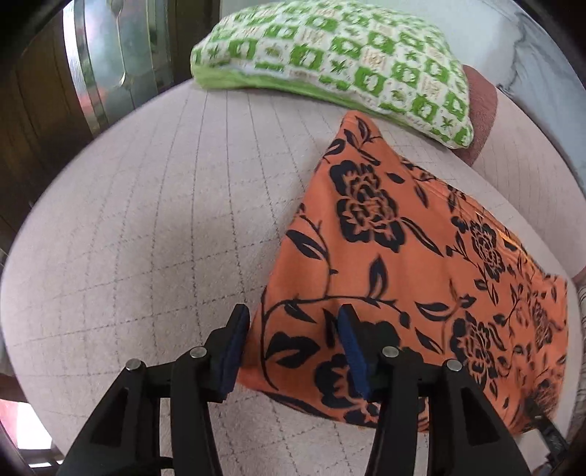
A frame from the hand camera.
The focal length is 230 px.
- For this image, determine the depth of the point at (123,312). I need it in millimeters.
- 120 mm
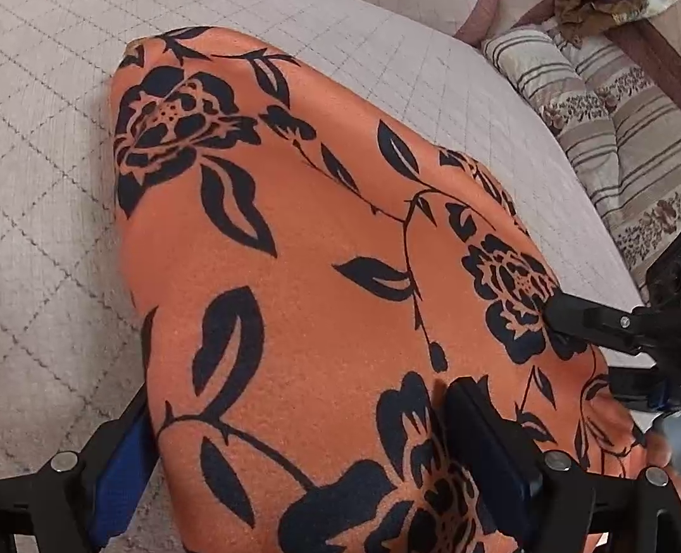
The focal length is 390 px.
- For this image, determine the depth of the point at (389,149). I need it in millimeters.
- 161 mm
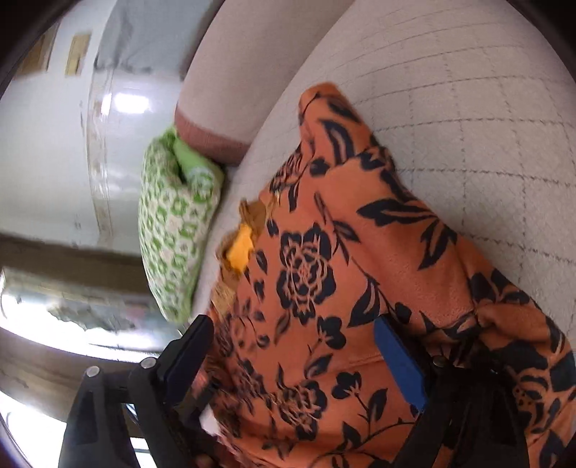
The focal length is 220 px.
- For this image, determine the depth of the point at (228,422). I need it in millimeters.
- 239 mm
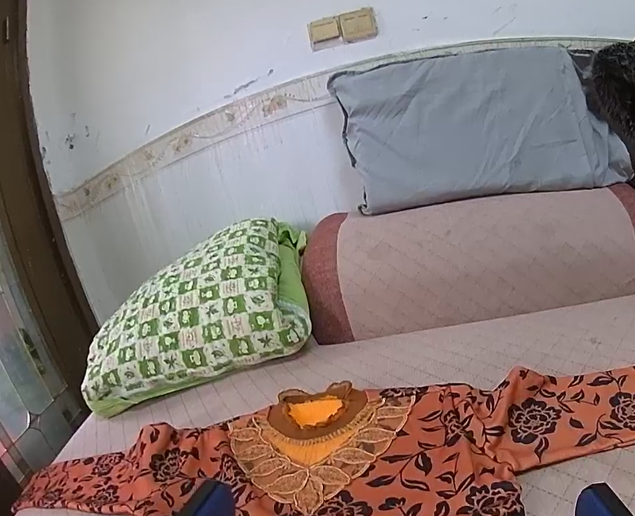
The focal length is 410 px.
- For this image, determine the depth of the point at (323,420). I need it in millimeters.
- 525 mm
